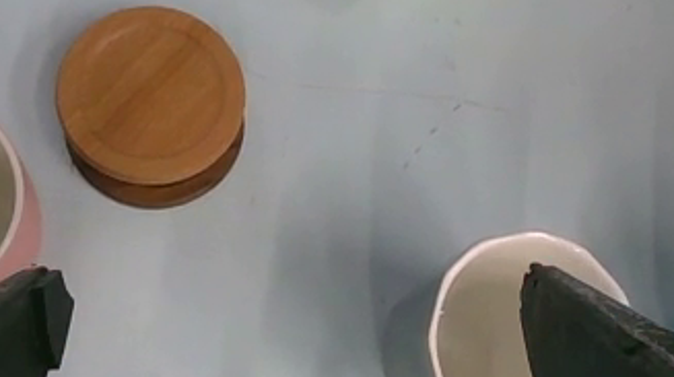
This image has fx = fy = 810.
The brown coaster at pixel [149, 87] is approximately 8.8 cm in width.
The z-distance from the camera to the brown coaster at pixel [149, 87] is 38.8 cm.
